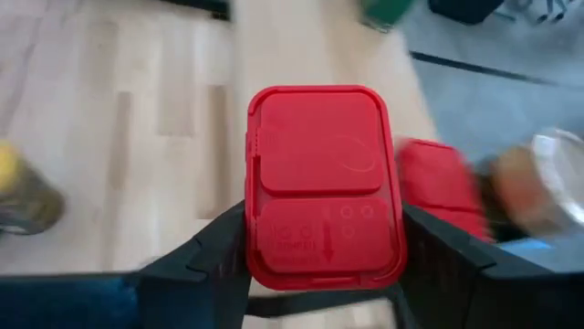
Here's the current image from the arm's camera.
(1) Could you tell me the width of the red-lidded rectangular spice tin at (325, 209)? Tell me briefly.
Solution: 4.6 cm or so.
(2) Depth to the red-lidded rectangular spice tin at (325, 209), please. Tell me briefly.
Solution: I'd estimate 8.5 cm.
